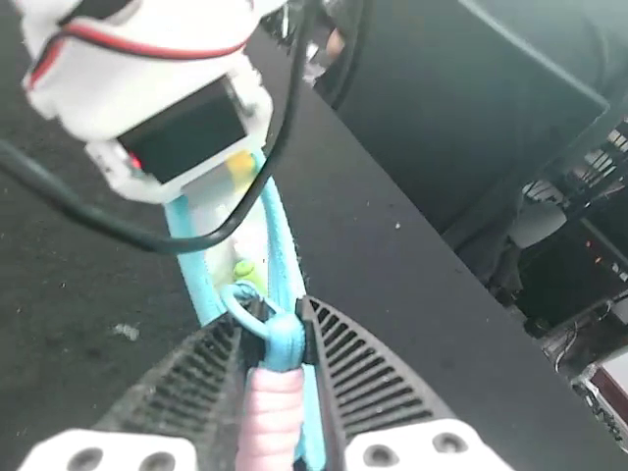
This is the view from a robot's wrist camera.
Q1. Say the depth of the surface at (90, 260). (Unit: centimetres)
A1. Looks like 32.3 centimetres.

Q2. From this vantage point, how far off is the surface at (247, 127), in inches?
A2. Close to 4.6 inches.

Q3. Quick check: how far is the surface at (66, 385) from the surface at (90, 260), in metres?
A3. My estimate is 0.091 metres.

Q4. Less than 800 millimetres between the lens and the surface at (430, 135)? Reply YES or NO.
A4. YES

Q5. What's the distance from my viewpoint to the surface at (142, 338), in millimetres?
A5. It's 302 millimetres away.

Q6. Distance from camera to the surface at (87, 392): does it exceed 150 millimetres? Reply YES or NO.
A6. YES

